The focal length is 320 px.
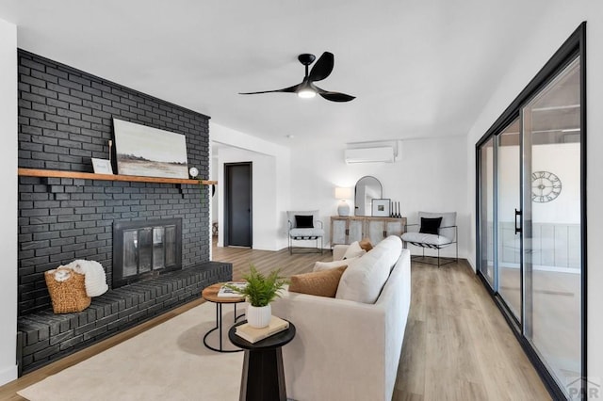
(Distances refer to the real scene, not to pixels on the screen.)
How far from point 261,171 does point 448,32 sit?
559 centimetres

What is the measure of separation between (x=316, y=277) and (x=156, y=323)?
81.1 inches

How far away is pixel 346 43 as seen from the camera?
2561 millimetres

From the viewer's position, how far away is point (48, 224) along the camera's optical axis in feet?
9.35

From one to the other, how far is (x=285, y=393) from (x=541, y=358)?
1.90 meters

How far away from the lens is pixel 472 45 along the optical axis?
2.56m

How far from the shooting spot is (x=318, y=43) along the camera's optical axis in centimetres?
254

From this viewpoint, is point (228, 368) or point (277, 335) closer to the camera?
point (277, 335)

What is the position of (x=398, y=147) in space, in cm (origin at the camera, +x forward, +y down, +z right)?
(678, -112, 203)

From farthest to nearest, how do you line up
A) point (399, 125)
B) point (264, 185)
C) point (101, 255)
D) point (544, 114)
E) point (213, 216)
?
1. point (213, 216)
2. point (264, 185)
3. point (399, 125)
4. point (101, 255)
5. point (544, 114)

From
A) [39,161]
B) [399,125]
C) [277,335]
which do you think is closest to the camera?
[277,335]

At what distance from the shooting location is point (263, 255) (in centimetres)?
684

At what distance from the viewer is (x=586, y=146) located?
158 cm

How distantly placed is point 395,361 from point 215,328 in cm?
178

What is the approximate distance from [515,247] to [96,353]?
3.75 metres

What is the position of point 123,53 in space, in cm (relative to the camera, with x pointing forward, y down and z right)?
(272, -124, -150)

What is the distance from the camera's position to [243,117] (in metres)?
4.79

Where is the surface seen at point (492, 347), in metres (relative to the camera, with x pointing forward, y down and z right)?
(2.67, 1.22, 1.58)

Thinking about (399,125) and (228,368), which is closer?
(228,368)

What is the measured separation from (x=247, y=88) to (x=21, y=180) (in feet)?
7.25

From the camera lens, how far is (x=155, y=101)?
13.0 feet

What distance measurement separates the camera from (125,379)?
2229 mm

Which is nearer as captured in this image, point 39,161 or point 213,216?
point 39,161
